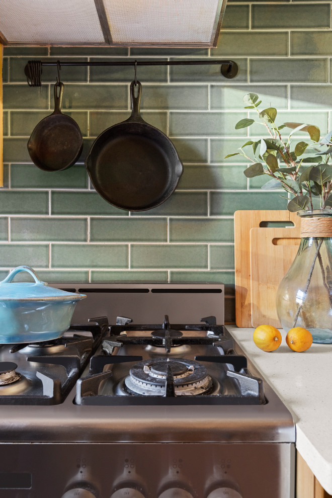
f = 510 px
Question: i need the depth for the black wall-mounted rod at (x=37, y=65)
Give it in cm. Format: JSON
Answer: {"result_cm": 116.8}

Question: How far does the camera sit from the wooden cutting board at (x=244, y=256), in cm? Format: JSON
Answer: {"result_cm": 115.3}

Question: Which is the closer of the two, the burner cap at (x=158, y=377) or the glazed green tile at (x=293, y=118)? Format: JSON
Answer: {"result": "burner cap"}

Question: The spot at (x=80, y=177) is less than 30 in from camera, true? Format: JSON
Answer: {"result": false}

